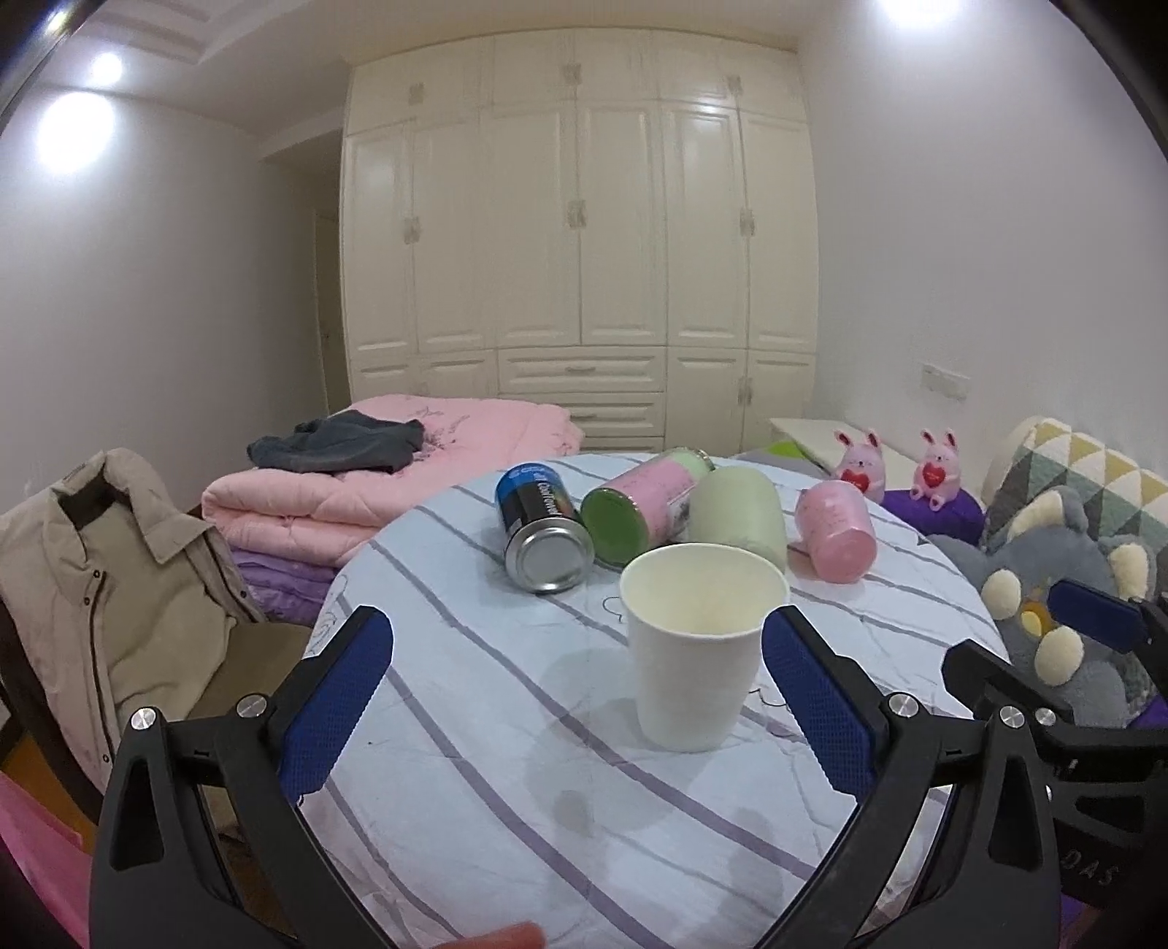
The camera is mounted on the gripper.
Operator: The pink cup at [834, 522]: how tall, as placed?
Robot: In this pose, the height of the pink cup at [834, 522] is 5.5cm.
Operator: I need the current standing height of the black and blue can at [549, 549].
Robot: The black and blue can at [549, 549] stands 5.9cm high.
